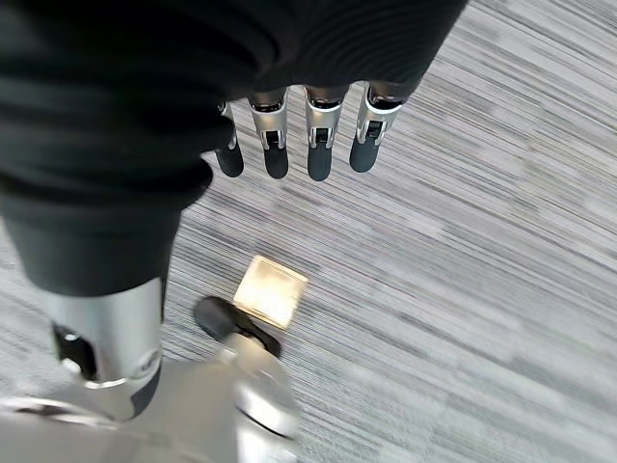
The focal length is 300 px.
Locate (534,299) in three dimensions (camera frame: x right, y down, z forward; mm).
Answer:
(471, 103, 594)

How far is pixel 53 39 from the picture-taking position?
0.035 m

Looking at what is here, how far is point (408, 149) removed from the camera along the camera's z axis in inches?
23.85

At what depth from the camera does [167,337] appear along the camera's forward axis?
55.0 cm

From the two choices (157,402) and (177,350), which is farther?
(177,350)

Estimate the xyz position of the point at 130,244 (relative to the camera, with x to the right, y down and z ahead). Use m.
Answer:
(-0.029, 0.000, 0.054)

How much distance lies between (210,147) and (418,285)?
1.946 feet

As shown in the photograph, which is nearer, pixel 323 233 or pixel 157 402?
pixel 157 402

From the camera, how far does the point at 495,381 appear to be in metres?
0.580

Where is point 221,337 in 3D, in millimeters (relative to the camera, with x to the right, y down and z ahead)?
(-126, 158, 530)

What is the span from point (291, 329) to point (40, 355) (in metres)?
0.444

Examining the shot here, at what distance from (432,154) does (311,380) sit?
49.7 centimetres

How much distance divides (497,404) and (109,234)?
737mm

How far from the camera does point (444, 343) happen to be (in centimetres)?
58.2

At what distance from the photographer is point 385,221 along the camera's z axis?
0.591 metres

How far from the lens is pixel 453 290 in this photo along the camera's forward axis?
58.8 centimetres

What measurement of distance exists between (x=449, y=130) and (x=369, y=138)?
567mm

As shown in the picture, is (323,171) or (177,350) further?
(177,350)

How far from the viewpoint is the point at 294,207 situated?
1.913ft

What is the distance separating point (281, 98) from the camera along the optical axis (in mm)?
127

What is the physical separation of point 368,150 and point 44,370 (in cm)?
65.5
